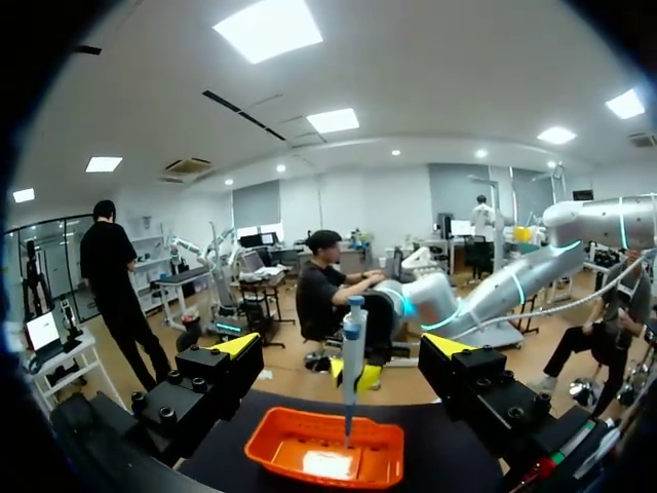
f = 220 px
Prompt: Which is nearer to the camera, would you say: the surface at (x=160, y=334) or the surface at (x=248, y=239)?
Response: surface at (x=160, y=334)

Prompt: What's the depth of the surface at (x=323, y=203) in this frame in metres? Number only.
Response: 5.15

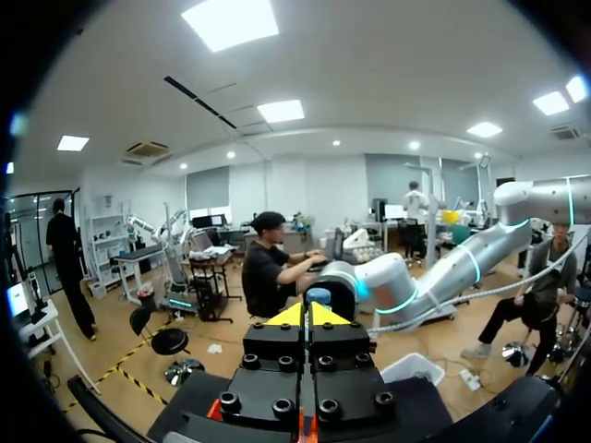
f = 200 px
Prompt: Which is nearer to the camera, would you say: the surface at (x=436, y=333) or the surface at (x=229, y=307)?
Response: surface at (x=436, y=333)

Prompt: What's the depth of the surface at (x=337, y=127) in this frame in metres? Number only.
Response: 3.08

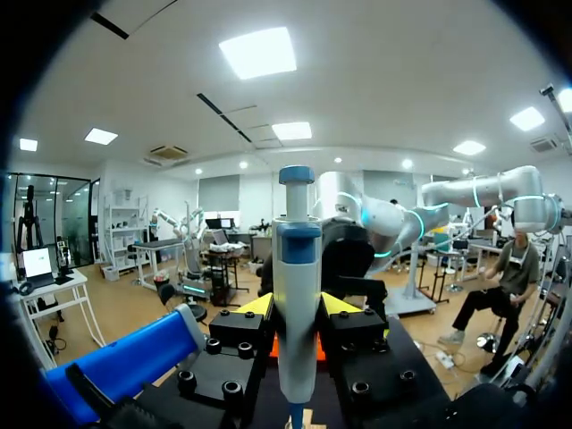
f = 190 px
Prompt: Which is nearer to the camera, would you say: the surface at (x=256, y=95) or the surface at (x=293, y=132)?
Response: surface at (x=256, y=95)

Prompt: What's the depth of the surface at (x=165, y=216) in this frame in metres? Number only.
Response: 2.25

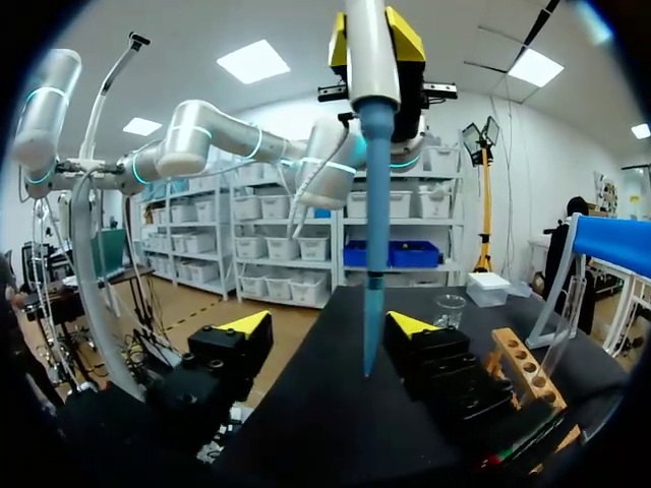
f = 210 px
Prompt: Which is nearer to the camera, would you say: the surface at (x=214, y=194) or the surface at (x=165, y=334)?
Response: surface at (x=165, y=334)

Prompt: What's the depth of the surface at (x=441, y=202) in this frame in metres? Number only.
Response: 1.65

